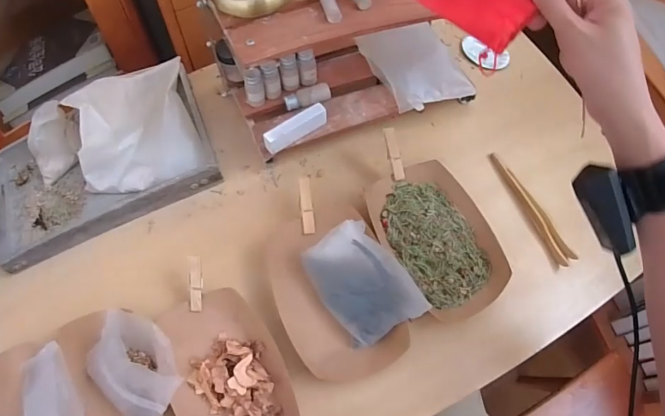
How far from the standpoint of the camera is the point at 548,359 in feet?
3.694

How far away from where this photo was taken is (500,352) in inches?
16.66

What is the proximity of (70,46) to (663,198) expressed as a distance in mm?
923

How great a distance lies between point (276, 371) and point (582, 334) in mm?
1233

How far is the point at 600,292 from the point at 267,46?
47.3 centimetres

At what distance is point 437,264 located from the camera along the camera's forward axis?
44.4cm

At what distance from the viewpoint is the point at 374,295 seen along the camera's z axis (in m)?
0.408

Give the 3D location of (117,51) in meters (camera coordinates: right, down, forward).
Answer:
(-0.385, -0.299, 0.690)

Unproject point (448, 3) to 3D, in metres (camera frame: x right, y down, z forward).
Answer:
(0.095, -0.167, 0.315)

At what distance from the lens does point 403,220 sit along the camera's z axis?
1.546 feet

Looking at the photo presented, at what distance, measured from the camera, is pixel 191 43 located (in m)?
0.689

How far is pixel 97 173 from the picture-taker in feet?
1.531

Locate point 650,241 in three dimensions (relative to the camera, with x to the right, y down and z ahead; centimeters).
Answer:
(24.5, 1.8, 26.7)

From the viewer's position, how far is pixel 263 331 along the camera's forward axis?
41.2cm

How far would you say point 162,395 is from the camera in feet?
1.132

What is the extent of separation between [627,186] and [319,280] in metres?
0.296
